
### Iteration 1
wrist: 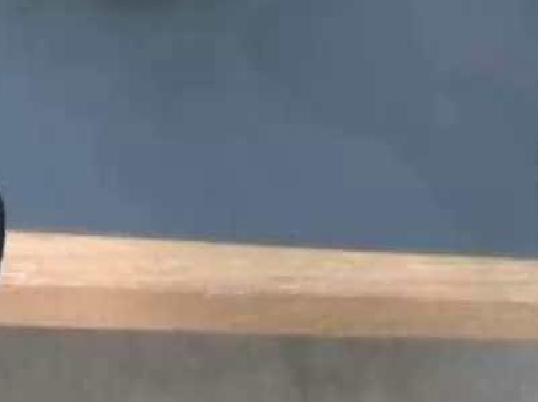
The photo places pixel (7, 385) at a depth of 102 centimetres.
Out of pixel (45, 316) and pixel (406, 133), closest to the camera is pixel (45, 316).
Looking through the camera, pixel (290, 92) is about 33 centimetres away.

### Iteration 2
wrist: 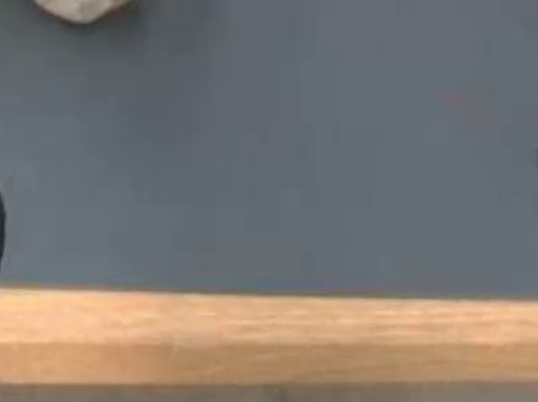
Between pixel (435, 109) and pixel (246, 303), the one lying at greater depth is pixel (435, 109).
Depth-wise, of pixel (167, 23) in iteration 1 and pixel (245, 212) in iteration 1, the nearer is pixel (245, 212) in iteration 1.
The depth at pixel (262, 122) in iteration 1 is 31 centimetres.

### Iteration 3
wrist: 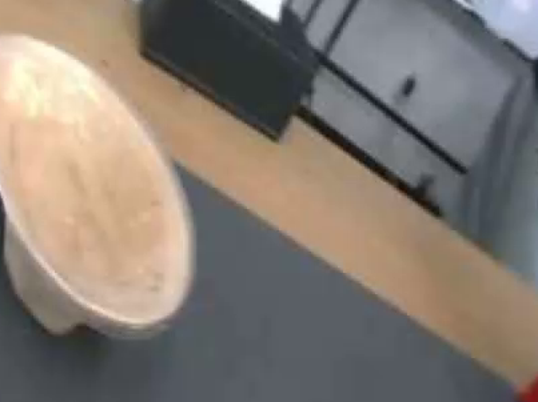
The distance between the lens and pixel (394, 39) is 296 centimetres.

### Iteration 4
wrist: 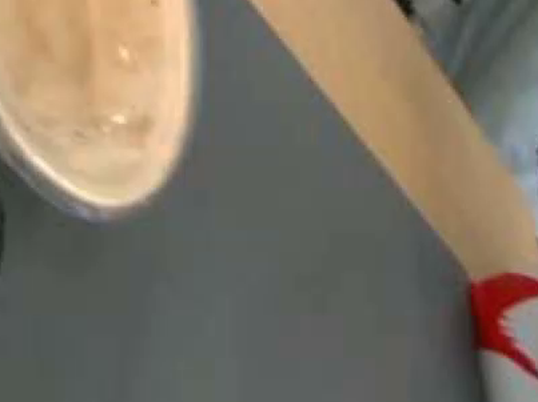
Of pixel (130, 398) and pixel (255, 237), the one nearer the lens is pixel (130, 398).
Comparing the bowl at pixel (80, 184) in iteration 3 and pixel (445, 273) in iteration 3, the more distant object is pixel (445, 273) in iteration 3.

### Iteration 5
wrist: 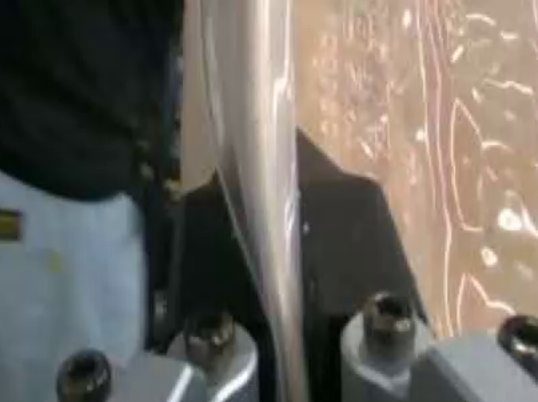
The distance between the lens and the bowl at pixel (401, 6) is 18 centimetres.

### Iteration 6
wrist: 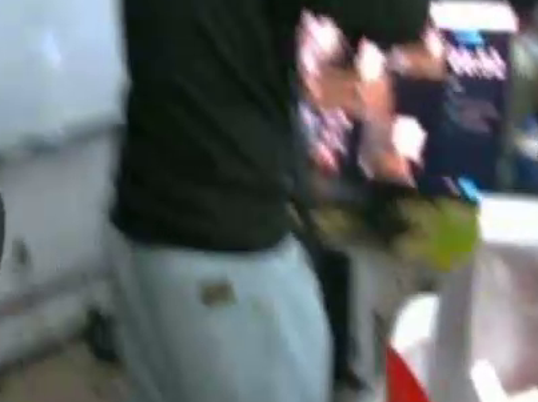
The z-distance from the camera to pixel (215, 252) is 109 centimetres.
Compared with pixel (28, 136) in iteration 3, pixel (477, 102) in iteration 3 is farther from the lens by 268 centimetres.
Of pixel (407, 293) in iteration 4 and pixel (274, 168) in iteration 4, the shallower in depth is pixel (274, 168) in iteration 4.
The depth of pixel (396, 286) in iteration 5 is 11 centimetres.
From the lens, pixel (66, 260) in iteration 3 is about 41 centimetres away.
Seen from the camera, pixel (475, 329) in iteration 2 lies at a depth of 28 centimetres.
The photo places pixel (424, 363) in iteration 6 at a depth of 58 centimetres.
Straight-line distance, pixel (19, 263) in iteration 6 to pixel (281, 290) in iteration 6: 182 centimetres.
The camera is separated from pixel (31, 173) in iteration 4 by 23 centimetres.
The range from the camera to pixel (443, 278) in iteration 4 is 68 centimetres.
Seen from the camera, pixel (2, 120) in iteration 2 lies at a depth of 30 centimetres.
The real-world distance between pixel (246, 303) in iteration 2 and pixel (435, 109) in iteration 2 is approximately 17 centimetres.
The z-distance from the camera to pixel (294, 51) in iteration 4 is 57 centimetres.
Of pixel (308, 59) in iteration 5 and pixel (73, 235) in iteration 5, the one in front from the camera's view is pixel (308, 59) in iteration 5.
